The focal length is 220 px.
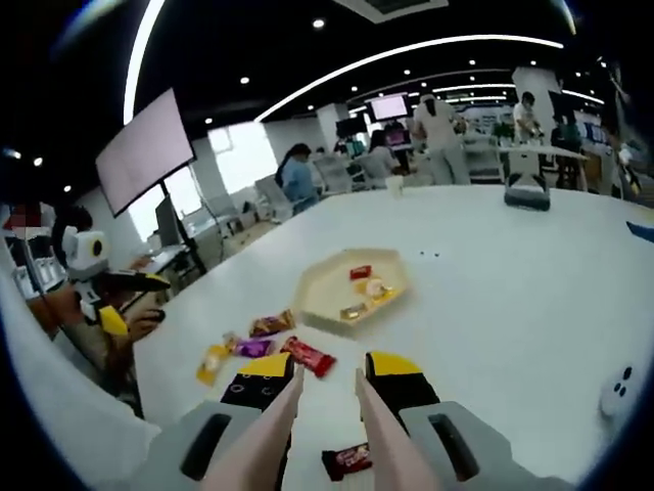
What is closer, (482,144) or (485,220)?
(485,220)

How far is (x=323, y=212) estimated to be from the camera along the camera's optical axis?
0.944 meters

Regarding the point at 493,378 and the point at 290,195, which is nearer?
the point at 493,378

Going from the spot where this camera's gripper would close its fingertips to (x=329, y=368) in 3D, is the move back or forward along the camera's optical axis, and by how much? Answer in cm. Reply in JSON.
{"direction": "forward", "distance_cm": 12.2}

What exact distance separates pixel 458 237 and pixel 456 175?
6.464ft

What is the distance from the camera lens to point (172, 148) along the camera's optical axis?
0.599 meters

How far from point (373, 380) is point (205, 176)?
16.993 feet

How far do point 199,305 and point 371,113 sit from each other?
2854mm

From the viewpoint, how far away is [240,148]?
456.7 centimetres

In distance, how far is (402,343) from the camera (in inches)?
9.95

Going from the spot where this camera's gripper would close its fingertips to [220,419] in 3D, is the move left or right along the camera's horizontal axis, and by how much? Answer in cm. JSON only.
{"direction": "left", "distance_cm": 4.6}

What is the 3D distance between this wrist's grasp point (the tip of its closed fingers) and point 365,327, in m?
0.183

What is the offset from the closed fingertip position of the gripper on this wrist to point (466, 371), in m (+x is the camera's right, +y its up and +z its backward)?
(0.140, -0.077, -0.052)

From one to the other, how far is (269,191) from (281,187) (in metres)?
0.190

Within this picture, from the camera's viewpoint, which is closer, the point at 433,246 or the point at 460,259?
the point at 460,259

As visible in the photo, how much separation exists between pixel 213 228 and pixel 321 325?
209.7 centimetres

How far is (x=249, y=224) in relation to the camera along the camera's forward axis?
15.384ft

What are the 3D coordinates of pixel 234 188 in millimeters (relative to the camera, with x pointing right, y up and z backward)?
(-2252, 1501, -4574)

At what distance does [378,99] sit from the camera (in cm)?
224.6

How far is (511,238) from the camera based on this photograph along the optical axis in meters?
0.349

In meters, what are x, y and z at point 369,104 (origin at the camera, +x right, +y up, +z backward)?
(0.507, 1.928, -2.314)

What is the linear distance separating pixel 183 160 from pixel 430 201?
0.930m

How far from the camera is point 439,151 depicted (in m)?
1.867

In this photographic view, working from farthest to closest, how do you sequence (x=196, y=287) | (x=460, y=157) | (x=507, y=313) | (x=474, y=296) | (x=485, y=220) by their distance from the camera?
(x=460, y=157) > (x=196, y=287) > (x=485, y=220) > (x=474, y=296) > (x=507, y=313)

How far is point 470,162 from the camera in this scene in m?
2.080

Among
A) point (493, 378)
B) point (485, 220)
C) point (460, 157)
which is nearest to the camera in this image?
point (493, 378)

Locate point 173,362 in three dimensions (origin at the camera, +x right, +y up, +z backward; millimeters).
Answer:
(-323, -226, -314)
